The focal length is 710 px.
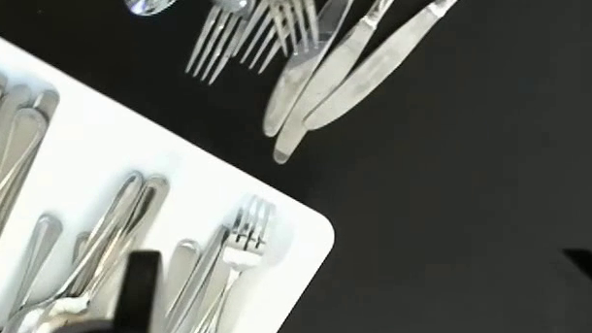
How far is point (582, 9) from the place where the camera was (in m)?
0.450

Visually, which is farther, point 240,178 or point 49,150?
point 49,150

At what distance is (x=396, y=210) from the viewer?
0.493 metres

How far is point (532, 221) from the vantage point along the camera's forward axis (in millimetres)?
492

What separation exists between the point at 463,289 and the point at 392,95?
14.9 cm

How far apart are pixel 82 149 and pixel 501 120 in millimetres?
277

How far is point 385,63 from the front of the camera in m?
0.463

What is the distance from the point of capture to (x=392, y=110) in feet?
1.550

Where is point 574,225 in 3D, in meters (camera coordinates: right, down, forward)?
(0.183, 0.040, 0.492)

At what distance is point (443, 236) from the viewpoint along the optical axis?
1.634 feet

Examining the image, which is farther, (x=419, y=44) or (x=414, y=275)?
(x=414, y=275)

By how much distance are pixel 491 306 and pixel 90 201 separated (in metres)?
0.292

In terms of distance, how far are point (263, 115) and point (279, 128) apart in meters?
0.014

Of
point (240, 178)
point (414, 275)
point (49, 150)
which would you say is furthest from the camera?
point (414, 275)

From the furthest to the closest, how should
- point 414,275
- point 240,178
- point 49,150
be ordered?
point 414,275 > point 49,150 > point 240,178

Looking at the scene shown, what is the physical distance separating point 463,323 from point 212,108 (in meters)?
0.236

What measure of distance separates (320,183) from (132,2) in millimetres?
171

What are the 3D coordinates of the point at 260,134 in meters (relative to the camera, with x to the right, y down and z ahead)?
(-0.025, -0.021, 0.480)

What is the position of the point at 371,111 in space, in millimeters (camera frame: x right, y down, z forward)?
(48, -35, 473)

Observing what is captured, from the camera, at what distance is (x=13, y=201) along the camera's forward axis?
1.570 feet

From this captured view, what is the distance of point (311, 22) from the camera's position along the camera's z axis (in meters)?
0.456

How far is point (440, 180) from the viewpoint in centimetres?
48.5

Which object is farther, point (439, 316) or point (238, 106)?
point (439, 316)
